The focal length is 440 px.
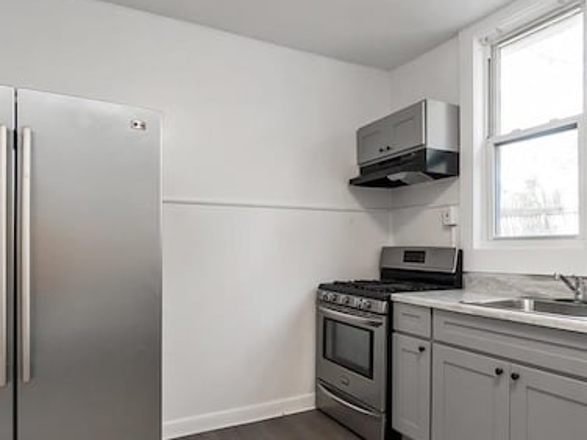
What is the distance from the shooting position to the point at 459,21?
2876mm

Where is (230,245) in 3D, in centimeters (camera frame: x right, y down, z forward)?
(-42, 19, 304)

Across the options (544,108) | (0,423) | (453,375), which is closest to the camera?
(0,423)

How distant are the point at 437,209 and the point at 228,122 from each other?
1.62 metres

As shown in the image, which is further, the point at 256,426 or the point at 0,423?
the point at 256,426

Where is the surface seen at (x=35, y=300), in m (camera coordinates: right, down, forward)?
(-0.98, 0.31, 1.73)

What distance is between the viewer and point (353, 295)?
9.35 ft

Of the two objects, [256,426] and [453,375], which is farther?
[256,426]

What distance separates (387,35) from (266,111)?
1005mm

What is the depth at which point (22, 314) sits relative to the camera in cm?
169

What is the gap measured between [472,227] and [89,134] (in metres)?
2.27

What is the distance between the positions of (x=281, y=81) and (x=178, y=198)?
1175 mm

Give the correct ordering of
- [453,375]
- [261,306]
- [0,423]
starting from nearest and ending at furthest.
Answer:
1. [0,423]
2. [453,375]
3. [261,306]

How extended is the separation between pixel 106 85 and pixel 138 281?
1459 mm

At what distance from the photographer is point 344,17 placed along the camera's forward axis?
2892 millimetres

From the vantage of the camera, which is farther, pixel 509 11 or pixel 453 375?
pixel 509 11

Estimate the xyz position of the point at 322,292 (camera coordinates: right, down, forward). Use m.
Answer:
(0.23, 0.54, 3.20)

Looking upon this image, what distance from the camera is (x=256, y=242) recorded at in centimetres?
312

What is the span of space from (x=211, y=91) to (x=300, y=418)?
236cm

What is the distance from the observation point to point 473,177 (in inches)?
112

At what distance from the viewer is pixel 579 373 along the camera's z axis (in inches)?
60.9

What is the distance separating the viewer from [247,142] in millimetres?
3146

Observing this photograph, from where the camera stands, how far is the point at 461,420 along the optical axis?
205 cm
